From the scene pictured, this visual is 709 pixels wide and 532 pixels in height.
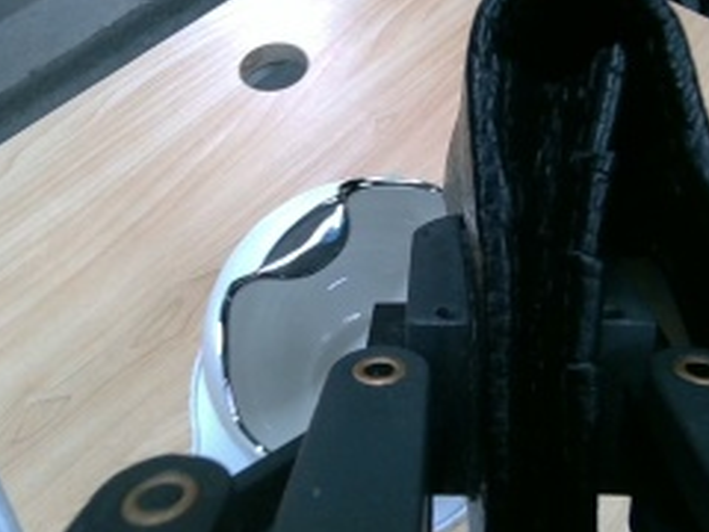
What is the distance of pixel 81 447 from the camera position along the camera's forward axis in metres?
0.343

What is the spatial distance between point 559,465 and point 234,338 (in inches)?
7.17

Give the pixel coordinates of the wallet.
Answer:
(577,175)

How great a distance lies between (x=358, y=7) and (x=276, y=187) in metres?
0.180

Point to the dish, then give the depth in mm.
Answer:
(305, 308), 252 mm

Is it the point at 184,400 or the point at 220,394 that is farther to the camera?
the point at 184,400

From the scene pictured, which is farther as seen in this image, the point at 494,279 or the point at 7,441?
the point at 7,441

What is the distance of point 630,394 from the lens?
7.5cm

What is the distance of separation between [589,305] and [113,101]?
455mm

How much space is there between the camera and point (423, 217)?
27.3cm

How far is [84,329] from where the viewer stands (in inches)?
14.82

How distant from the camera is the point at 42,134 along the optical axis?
0.456 m

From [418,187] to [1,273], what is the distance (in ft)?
0.874

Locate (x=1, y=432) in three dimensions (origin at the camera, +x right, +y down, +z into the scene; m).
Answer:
(-0.175, 0.083, 0.351)

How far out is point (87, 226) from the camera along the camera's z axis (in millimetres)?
413

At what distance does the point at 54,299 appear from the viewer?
1.274 feet

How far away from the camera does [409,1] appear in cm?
49.2

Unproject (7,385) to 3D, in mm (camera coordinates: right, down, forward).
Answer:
(-179, 62, 364)
